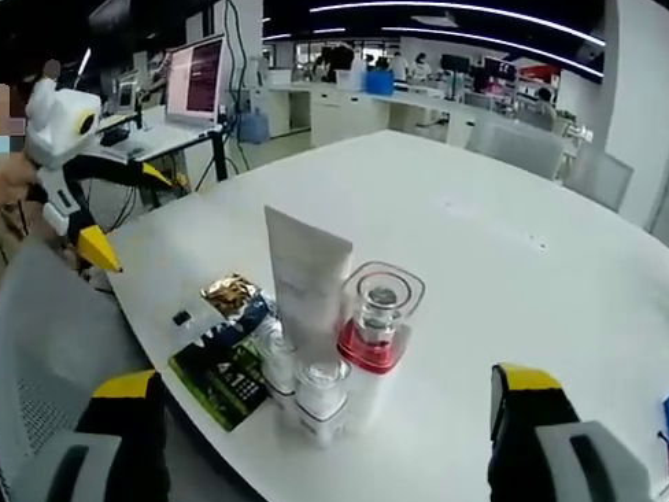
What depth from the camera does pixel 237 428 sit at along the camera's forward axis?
21.5 centimetres

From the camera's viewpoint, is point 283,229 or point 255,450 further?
point 255,450

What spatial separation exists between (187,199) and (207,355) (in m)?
0.430

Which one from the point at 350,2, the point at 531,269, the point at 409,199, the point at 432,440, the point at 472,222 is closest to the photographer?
the point at 432,440

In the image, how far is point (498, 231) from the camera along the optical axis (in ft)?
1.678

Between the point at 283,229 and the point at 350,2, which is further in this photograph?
the point at 350,2

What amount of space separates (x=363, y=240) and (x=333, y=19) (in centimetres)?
626.1

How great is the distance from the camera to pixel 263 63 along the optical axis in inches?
125.14

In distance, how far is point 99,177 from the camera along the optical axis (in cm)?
23.2

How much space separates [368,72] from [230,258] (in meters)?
2.867

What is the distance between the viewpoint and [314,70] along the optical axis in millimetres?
3573

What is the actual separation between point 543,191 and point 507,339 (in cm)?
68.7

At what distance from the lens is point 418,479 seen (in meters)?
0.180

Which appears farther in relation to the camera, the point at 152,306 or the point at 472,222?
the point at 472,222

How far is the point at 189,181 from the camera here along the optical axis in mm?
1992

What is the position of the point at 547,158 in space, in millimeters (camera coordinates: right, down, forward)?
(836, -356, 862)

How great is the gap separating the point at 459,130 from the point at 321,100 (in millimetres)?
1531

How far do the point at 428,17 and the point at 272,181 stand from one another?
18.236 feet

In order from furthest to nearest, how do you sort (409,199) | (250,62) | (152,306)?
1. (250,62)
2. (409,199)
3. (152,306)

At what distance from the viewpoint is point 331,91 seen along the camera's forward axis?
268.6cm

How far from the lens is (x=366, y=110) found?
254.0 cm

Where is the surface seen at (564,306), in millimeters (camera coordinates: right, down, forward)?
(360, 89, 341)

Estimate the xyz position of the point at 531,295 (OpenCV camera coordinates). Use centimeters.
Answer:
(30.1, 6.9, 36.4)
